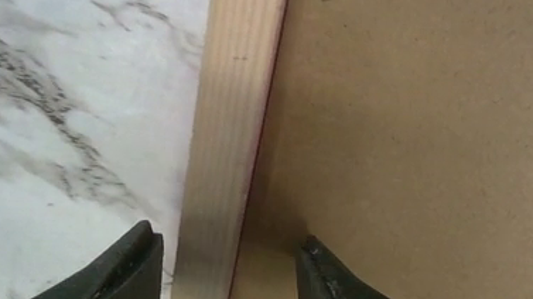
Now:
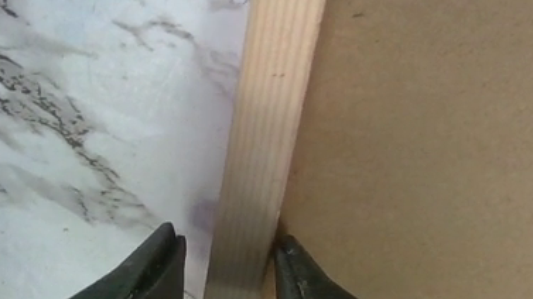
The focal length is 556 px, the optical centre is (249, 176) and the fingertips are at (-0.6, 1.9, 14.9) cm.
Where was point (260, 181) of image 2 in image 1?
[226, 163]
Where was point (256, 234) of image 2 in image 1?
[223, 216]
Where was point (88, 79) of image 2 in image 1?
[68, 58]
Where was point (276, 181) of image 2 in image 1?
[241, 164]
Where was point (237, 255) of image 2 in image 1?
[205, 236]
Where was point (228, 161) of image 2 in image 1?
[194, 142]
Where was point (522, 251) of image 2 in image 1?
[498, 248]
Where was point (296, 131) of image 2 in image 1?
[261, 115]
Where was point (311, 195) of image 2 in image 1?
[282, 180]
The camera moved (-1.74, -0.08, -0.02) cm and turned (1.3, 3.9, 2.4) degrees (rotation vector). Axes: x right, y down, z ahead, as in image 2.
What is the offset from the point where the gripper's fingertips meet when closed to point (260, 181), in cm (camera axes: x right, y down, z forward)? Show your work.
Match in image 1: (226, 163)
Lens distortion: small
Without the rotation = (226, 163) rotated by (-1.3, -3.9, -2.4) degrees = (188, 177)
Disparity in x = 188 - 260 = -72 px
Pixels from centre = 188 - 249 = -61 px
Depth = (focal length * move right - pixels from centre * move ahead) / disparity = (556 * (-1.74) - (-61) * (-0.02)) / (-72) = (-967.44 - 1.22) / (-72) = -968.66 / (-72) = 13.5 cm
Right of the camera = (x - centre x) * depth / focal length = (260 - 249) * 13.5 / 556 = 0.3 cm
Down from the camera = (y - centre y) * depth / focal length = (181 - 176) * 13.5 / 556 = 0.1 cm
Offset = (right, down, depth) - fingertips = (0.3, 0.1, 13.5) - (-0.6, 1.9, 14.9) = (0.9, -1.8, -1.4) cm
Between the fingers? no
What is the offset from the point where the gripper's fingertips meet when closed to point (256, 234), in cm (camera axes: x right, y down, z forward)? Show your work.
Match in image 1: (223, 216)
Lens distortion: small
Without the rotation = (223, 216) rotated by (-1.3, -3.9, -2.4) degrees = (187, 231)
Disparity in x = 187 - 256 = -69 px
Pixels from centre = 187 - 249 = -62 px
Depth = (focal length * move right - pixels from centre * move ahead) / disparity = (556 * (-1.74) - (-62) * (-0.02)) / (-69) = (-967.44 - 1.24) / (-69) = -968.68 / (-69) = 14.0 cm
Right of the camera = (x - centre x) * depth / focal length = (256 - 249) * 14.0 / 556 = 0.2 cm
Down from the camera = (y - centre y) * depth / focal length = (234 - 176) * 14.0 / 556 = 1.5 cm
Offset = (right, down, depth) - fingertips = (0.2, 1.5, 14.0) - (-0.6, 1.9, 14.9) = (0.8, -0.4, -0.9) cm
Between the fingers? yes
